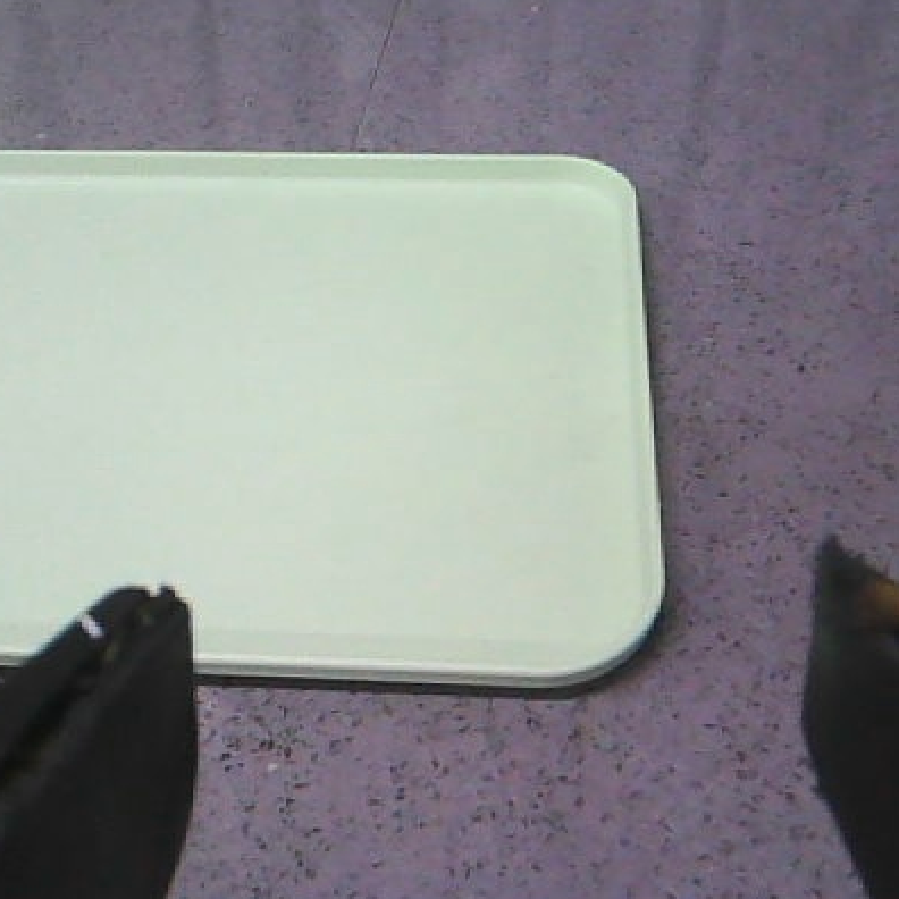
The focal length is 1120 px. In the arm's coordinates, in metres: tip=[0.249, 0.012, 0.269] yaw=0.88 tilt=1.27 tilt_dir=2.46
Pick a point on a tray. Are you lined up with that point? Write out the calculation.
Tray: pixel (328, 396)
Spot straight below the gripper: below the picture
Error right in the picture ≈ -0.064 m
Error up in the picture ≈ 0.226 m
Picture right, in the arm's axes = (cos(yaw), sin(yaw)) = (cos(0.88), sin(0.88)) = (0.637, 0.771)
Picture up, in the arm's axes = (-sin(yaw), cos(yaw)) = (-0.771, 0.637)
Move = error right * picture right + error up * picture up = -0.064 * (0.637, 0.771) + 0.226 * (-0.771, 0.637) = (-0.215, 0.095) m
Target = tip + move = (0.249, 0.012) + (-0.215, 0.095) = (0.034, 0.107) m
Distance to move = sqrt((-0.215)^2 + 0.095^2) = 0.235 m
Lined up (within 0.02 m)? 0.235 >= 0.02, so no
